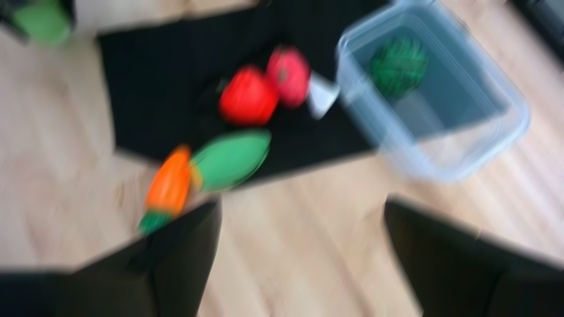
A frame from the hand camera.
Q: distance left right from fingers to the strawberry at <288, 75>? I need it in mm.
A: left by 1 mm
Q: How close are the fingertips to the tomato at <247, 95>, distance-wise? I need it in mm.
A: 207 mm
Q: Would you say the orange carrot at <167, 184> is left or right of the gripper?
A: left
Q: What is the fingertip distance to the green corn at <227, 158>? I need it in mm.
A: 183 mm
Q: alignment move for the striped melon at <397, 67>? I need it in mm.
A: right by 112 mm, up by 43 mm
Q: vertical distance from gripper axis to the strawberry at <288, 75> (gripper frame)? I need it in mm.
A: up by 34 mm
